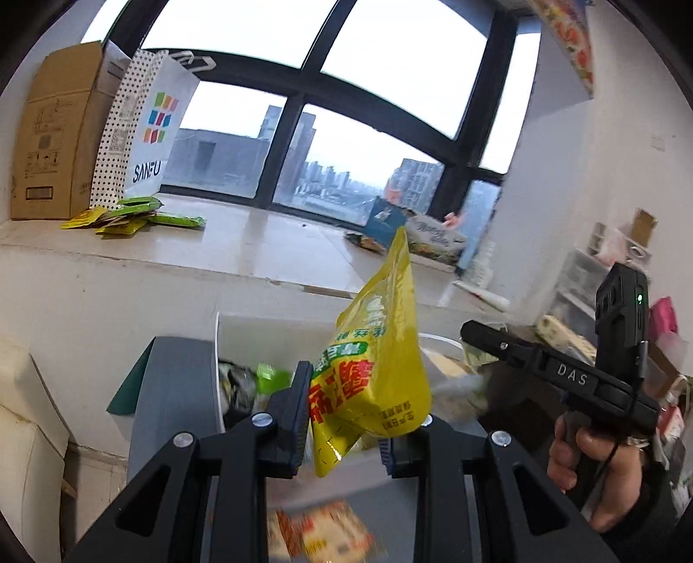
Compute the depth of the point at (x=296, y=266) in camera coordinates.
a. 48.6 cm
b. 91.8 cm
a
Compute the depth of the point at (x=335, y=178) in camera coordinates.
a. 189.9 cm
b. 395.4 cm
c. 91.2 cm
c
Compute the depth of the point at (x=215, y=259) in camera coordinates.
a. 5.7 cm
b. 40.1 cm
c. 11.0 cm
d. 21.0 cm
b
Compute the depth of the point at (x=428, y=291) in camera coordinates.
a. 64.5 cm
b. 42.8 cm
a
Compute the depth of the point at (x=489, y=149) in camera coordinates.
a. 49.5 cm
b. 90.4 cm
b
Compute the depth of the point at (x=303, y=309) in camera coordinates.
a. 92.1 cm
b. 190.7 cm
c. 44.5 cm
c
